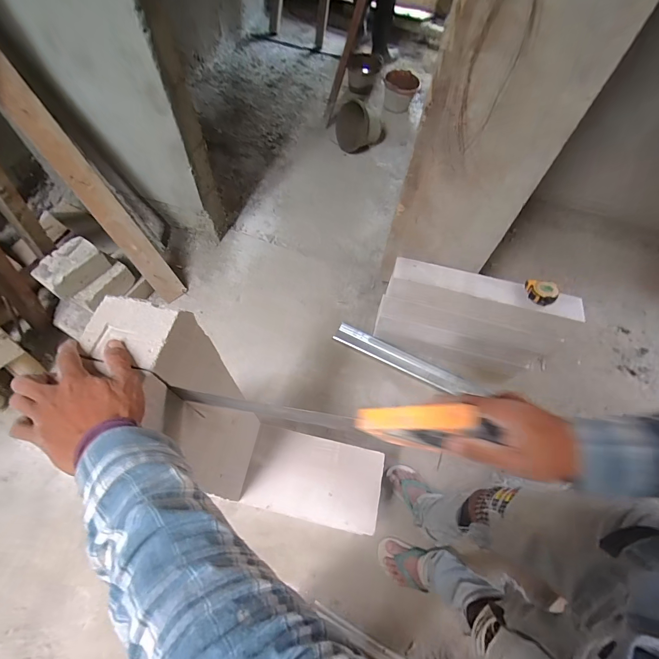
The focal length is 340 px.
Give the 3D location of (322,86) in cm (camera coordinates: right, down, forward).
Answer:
(-4.6, -159.2, 224.5)

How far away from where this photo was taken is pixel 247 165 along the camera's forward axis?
6.172ft

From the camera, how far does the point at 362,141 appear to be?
6.594 feet

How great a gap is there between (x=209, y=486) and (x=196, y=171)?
1.113 meters

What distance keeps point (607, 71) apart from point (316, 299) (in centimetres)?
110.9

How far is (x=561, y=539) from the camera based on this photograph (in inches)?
19.53

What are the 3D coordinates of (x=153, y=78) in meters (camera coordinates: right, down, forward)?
(-0.516, -0.734, 1.004)

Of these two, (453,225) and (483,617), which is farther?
(453,225)

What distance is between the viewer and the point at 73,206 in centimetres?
166.8

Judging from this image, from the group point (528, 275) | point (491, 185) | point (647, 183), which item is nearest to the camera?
point (491, 185)

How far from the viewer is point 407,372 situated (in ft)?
4.475

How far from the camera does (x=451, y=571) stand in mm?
919

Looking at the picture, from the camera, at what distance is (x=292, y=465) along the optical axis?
90.2 cm

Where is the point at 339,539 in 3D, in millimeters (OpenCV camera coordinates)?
(33, 677, 1107)

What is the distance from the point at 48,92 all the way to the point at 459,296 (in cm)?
150.7

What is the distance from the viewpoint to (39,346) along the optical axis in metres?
1.387

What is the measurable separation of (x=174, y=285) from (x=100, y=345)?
3.783ft

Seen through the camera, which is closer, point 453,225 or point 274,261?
point 453,225

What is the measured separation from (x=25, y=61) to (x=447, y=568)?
6.382ft

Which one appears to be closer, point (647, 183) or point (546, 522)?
point (546, 522)

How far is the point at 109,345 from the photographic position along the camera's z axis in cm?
37.8

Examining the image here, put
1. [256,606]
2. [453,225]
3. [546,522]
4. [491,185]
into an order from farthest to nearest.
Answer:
[453,225] → [491,185] → [546,522] → [256,606]

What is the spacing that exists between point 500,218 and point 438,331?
424mm
